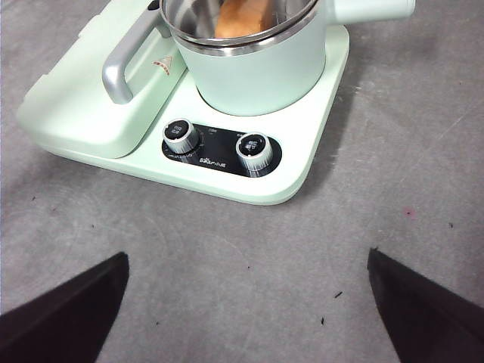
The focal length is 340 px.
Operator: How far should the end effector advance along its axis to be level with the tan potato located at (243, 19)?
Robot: 252 mm
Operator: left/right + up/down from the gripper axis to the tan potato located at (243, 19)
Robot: 4 mm to the left / 97 mm up
